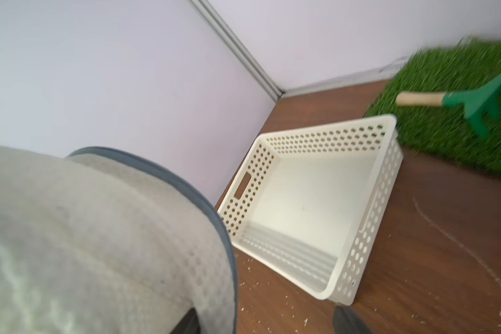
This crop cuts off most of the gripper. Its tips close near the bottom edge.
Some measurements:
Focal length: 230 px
how much to nudge the hand left or right for the white perforated plastic basket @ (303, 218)
No need to be exact.
Answer: Right 83 mm
Estimate how much forward motion is left before the fingertips draw even with the white perforated plastic basket. No need to be exact.
Answer: 326 mm
